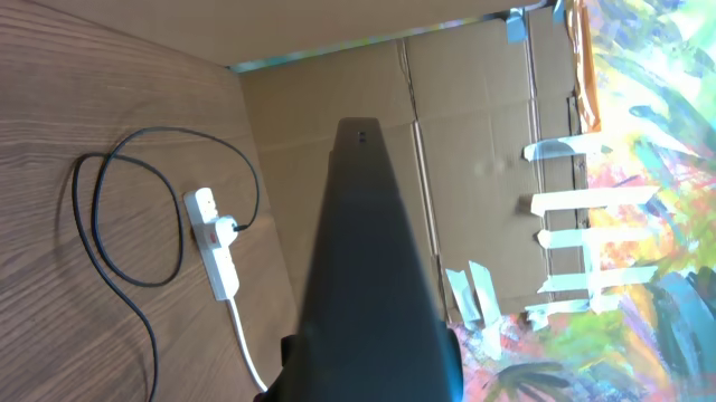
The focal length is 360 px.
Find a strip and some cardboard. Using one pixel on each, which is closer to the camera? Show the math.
Strip: pixel (595, 197), depth ≈ 95.7 cm
Cardboard: pixel (229, 31), depth ≈ 63.9 cm
Compare the depths: 63.9 < 95.7
Closer: cardboard
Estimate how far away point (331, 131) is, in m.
0.977
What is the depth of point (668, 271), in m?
0.979
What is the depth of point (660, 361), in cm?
103.5
